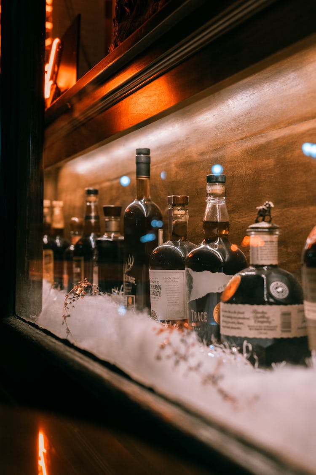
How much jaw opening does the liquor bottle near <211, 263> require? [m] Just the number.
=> 0.10
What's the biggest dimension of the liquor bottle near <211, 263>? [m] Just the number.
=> 0.27
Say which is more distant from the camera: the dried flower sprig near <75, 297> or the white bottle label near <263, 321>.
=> dried flower sprig
